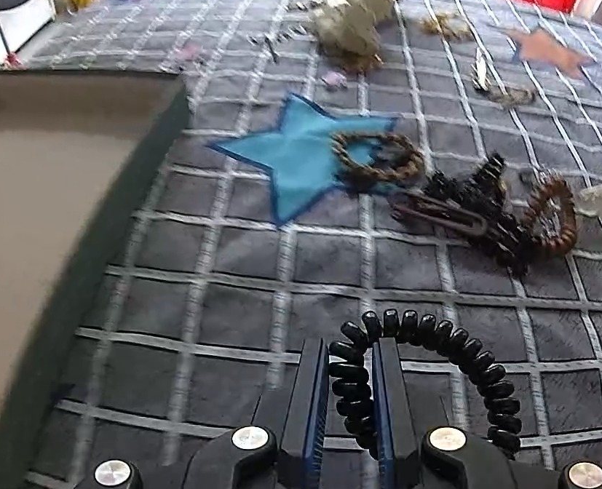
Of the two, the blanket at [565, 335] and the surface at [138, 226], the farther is the surface at [138, 226].
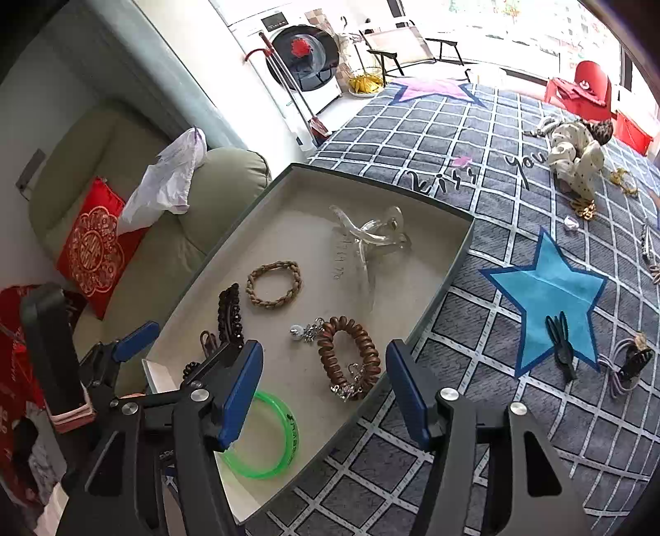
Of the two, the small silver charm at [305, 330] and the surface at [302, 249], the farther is the surface at [302, 249].
